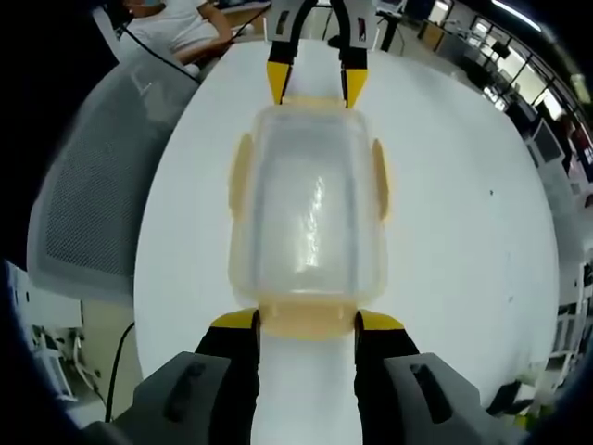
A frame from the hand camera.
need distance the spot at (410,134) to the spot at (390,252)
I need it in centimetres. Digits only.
20.2
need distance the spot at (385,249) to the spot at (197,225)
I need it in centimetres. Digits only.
21.5
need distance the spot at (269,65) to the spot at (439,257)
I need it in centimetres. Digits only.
28.3
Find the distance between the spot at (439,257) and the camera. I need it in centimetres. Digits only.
20.3
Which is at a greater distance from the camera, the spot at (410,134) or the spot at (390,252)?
spot at (410,134)
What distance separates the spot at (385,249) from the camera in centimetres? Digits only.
20.3
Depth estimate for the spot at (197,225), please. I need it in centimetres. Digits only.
20.3
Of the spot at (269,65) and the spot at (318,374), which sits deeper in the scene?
spot at (318,374)
